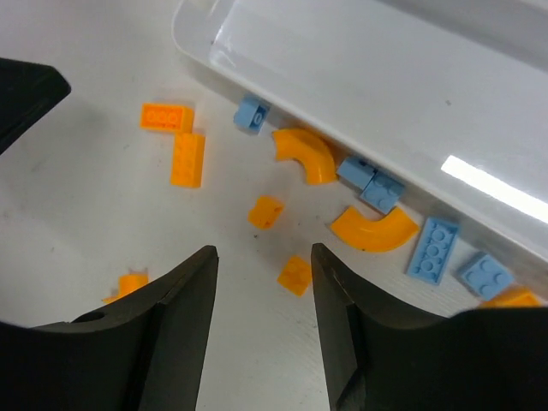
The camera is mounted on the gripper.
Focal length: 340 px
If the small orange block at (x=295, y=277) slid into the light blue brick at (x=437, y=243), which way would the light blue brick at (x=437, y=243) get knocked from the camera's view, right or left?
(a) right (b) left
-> (a)
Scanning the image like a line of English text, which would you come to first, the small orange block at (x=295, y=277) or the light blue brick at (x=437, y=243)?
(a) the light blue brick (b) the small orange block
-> (b)
